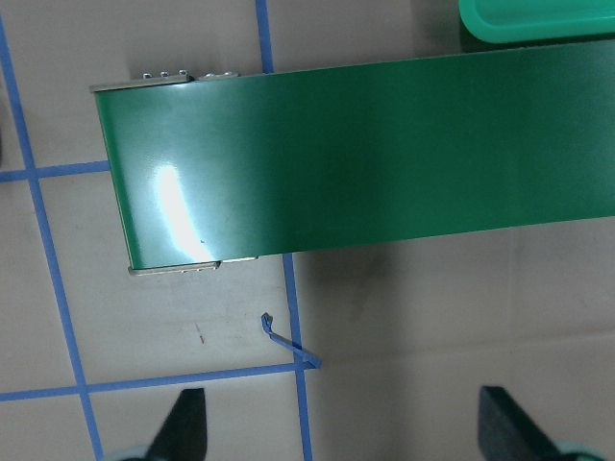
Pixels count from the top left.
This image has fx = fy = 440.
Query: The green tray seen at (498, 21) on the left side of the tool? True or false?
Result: false
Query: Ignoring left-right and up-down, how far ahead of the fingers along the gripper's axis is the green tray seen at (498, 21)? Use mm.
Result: 284 millimeters ahead.
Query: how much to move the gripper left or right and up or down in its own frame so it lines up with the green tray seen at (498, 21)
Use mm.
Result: Move 166 millimeters to the right and 229 millimeters up.
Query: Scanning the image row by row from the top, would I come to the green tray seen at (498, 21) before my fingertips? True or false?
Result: True.
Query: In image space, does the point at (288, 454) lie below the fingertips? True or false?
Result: True.
